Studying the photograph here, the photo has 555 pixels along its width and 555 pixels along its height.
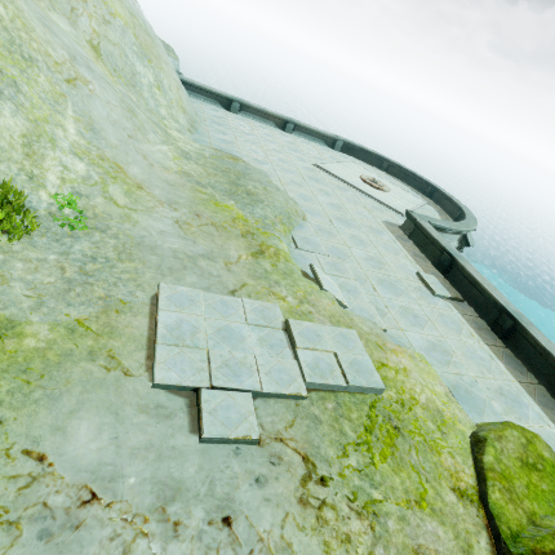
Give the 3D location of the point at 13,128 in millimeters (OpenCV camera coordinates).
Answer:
(-5237, -2976, 8577)

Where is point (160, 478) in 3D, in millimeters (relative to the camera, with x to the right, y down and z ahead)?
(-1342, 2335, 4873)

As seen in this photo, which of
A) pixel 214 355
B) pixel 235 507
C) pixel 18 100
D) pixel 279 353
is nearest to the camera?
pixel 235 507

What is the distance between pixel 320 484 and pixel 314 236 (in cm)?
921

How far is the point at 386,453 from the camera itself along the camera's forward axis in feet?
20.8

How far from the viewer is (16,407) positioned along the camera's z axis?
492 centimetres

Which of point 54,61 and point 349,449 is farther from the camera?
point 54,61

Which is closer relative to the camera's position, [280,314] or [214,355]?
[214,355]

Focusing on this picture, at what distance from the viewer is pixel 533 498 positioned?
6419 millimetres

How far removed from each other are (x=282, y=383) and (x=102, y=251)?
167 inches

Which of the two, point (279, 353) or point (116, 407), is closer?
point (116, 407)

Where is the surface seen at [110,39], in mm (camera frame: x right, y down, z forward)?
(-6290, -9047, 16132)

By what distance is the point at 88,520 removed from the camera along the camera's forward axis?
170 inches

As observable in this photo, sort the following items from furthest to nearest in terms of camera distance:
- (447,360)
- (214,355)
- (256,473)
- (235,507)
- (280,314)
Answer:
(447,360)
(280,314)
(214,355)
(256,473)
(235,507)

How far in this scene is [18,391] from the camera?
5.08 meters

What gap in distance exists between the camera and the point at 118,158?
10.9 m

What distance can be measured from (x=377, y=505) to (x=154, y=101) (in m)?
16.9

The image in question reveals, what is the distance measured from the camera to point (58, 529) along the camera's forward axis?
4.17 m

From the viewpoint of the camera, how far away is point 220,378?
6223 millimetres

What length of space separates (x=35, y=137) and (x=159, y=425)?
6930 mm

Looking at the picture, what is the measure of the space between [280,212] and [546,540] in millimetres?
10635

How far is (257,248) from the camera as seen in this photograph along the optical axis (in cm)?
1056

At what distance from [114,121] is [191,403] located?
367 inches
